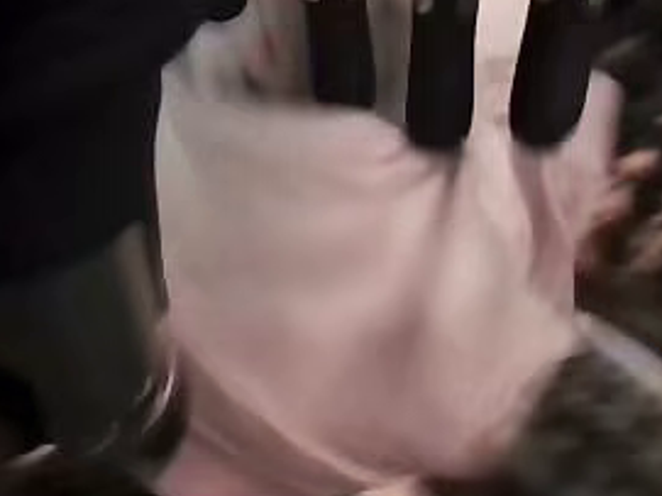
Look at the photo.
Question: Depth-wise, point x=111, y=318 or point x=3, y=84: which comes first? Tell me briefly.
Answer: Weighing point x=111, y=318 against point x=3, y=84 for camera distance, the nearer is point x=3, y=84.

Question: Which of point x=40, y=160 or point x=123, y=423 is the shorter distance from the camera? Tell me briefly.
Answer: Of point x=40, y=160 and point x=123, y=423, nearest the camera position is point x=40, y=160.

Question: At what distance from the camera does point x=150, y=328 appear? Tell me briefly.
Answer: Along the camera's viewing axis, point x=150, y=328 is 8.9 cm out.

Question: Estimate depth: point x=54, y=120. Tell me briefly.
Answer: The camera sees point x=54, y=120 at a depth of 6.2 cm.

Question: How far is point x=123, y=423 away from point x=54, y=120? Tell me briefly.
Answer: The Euclidean distance from point x=123, y=423 to point x=54, y=120 measures 4.7 cm.

